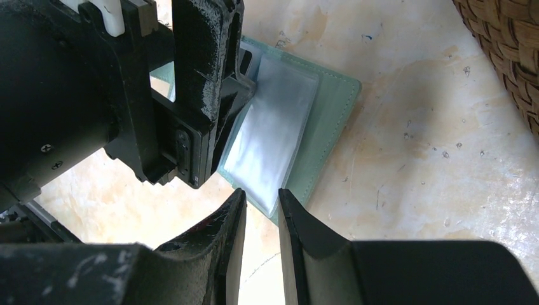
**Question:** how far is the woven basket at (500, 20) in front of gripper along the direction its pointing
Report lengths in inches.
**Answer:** 0.6 in.

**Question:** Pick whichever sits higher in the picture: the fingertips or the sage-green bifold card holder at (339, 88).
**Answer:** The sage-green bifold card holder at (339, 88) is higher in the picture.

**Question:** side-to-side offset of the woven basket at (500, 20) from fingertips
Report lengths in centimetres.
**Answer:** 8.4 cm right or so.

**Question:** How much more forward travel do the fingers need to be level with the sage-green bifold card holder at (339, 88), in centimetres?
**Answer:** The sage-green bifold card holder at (339, 88) is 5.8 cm ahead.

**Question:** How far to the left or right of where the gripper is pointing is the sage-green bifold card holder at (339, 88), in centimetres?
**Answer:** Best guess: 4.7 cm right.

